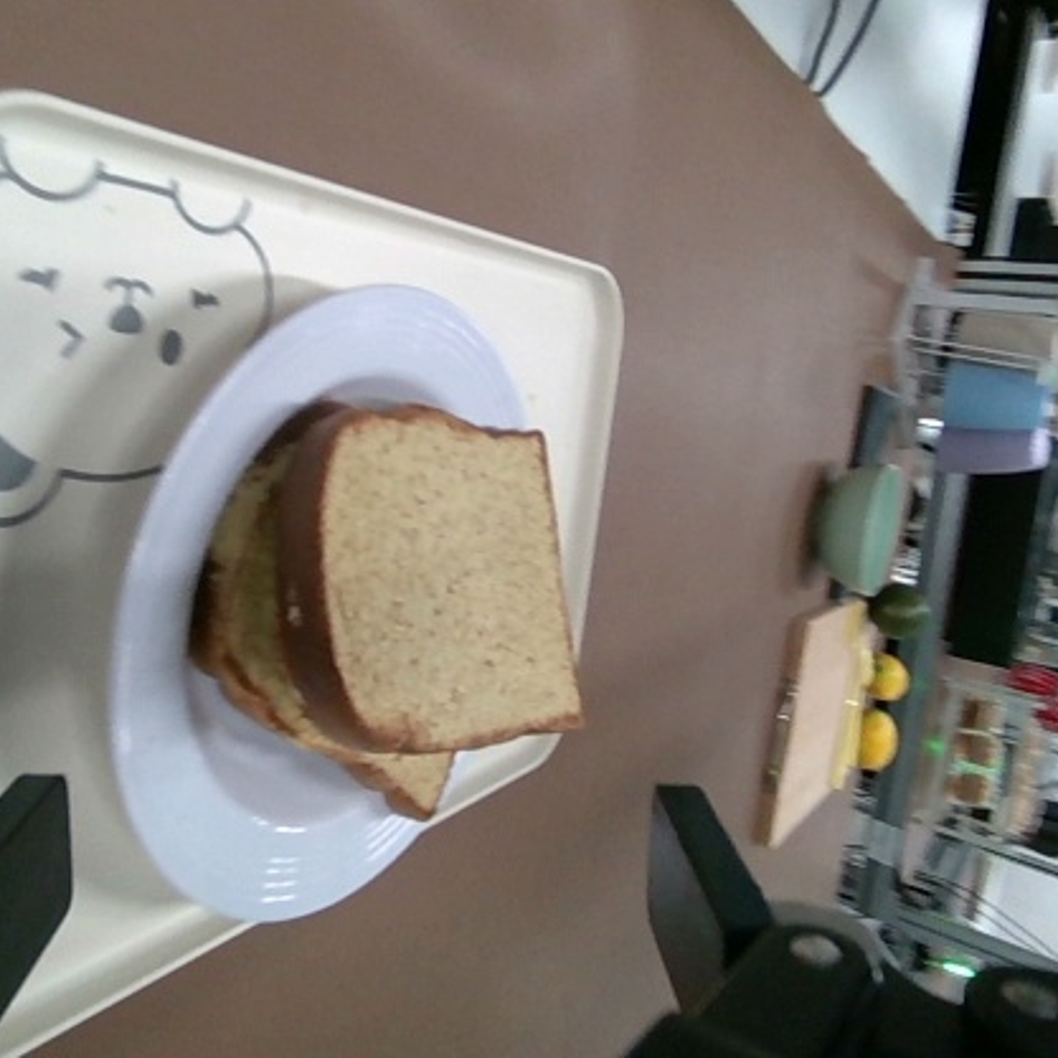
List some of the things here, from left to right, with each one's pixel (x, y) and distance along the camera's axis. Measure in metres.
- brown bread slice: [237, 635], 0.306 m
- white plate: [242, 820], 0.322 m
- brown bread slice: [422, 572], 0.309 m
- wooden cutting board: [820, 704], 1.051 m
- green bowl: [858, 523], 0.926 m
- yellow lemon: [879, 734], 1.228 m
- yellow lemon: [891, 681], 1.235 m
- green avocado: [899, 610], 1.130 m
- blue container: [983, 397], 1.127 m

